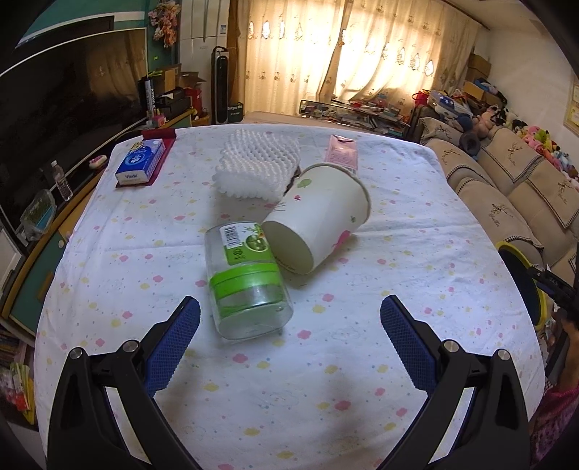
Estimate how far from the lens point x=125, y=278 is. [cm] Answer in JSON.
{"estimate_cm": 16.1}
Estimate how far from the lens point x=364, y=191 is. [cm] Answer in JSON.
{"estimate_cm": 18.6}
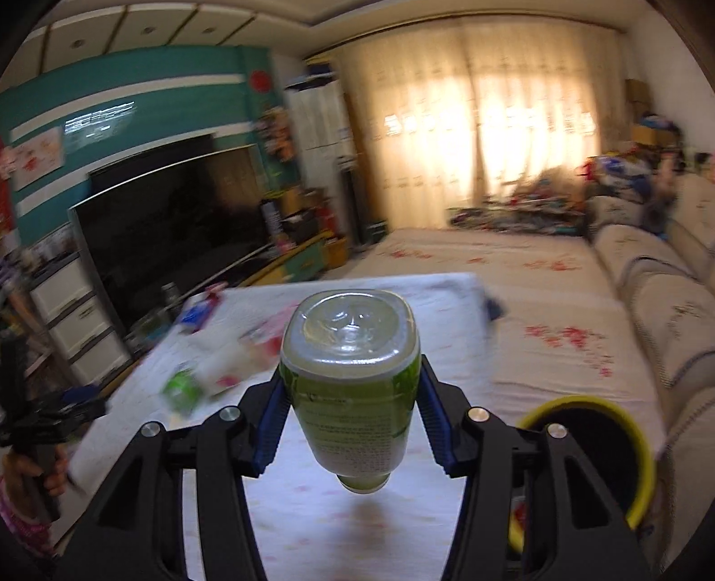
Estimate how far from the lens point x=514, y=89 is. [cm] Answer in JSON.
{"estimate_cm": 169.8}
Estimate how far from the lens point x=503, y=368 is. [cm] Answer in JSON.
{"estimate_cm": 91.5}
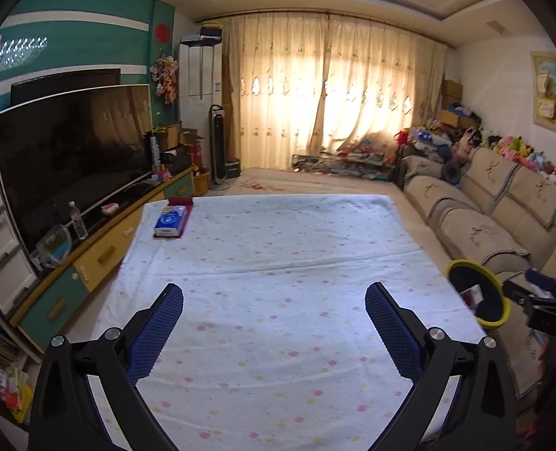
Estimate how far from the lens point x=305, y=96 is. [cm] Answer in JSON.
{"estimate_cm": 245.0}
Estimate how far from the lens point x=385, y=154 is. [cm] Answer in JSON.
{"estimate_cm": 255.2}
